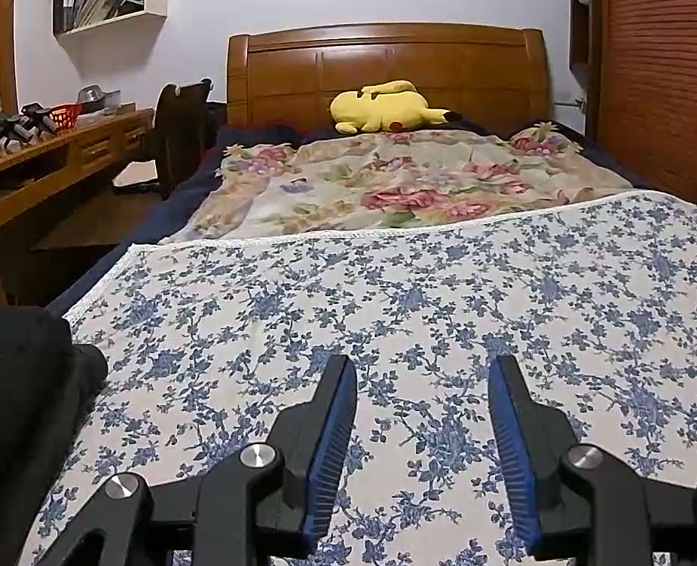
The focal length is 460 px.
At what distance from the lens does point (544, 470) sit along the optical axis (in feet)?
0.232

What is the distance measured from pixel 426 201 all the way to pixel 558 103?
127.8 cm

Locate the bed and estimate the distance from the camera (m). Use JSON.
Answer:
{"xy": [585, 293], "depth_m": 0.640}

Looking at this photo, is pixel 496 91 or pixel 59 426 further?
pixel 496 91

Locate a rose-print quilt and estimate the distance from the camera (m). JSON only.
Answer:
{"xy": [420, 187], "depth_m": 1.239}

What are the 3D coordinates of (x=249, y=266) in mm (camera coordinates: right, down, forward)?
(-181, -28, 831)

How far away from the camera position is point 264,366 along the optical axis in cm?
55.5

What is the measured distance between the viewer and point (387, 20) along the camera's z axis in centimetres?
178.8

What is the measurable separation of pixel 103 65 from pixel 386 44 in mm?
1359

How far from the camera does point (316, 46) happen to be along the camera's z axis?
70.14 inches

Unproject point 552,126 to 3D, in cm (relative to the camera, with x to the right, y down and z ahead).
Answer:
(78.2, -61.3, 161.2)

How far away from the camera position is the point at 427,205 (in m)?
1.081

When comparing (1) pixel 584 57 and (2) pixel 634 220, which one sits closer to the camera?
(2) pixel 634 220

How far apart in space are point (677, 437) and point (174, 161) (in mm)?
1434

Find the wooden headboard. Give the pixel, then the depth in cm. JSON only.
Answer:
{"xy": [389, 67], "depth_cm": 178.9}

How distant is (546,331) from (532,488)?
1.824 ft

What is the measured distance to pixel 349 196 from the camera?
121.1 centimetres

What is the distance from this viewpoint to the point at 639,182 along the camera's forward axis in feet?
3.807

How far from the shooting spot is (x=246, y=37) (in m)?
1.791

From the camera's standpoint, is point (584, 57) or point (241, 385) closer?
point (241, 385)
